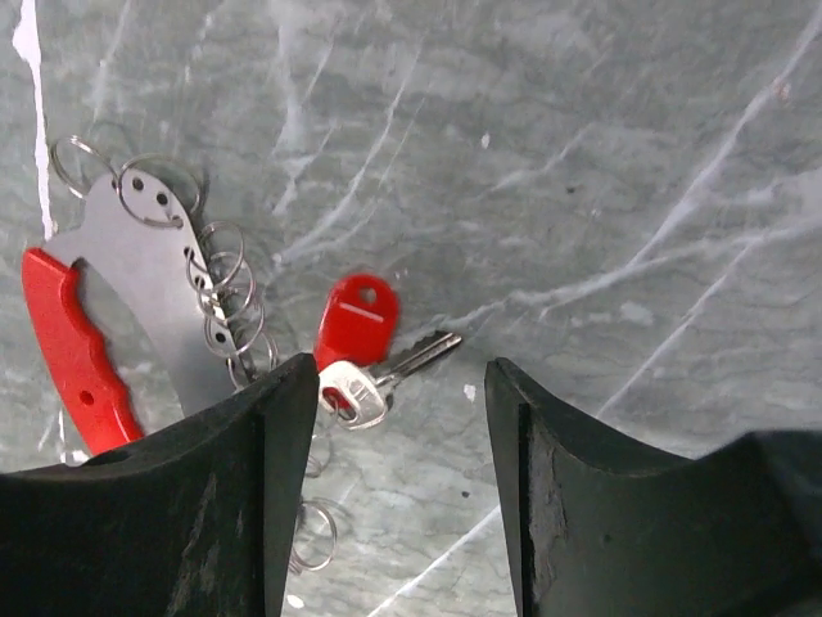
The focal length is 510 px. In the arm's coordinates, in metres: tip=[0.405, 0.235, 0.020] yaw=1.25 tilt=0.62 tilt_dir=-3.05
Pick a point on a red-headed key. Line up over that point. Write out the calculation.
Red-headed key: at (357, 320)
Where the gripper would land: (418, 350)
Error right in the picture ≈ -0.020 m
Error up in the picture ≈ 0.009 m
Picture right, in the arm's axes = (cos(yaw), sin(yaw)) = (cos(1.25), sin(1.25)) = (0.315, 0.949)
Picture up, in the arm's axes = (-sin(yaw), cos(yaw)) = (-0.949, 0.315)
Move = error right · picture right + error up · picture up = -0.020 · (0.315, 0.949) + 0.009 · (-0.949, 0.315) = (-0.015, -0.016) m
Target = tip + move = (0.405, 0.235) + (-0.015, -0.016) = (0.390, 0.219) m
Length of the move = √((-0.015)² + (-0.016)²) = 0.022 m
Lined up before the move (within 0.02 m)? 0.022 ≥ 0.02, so no
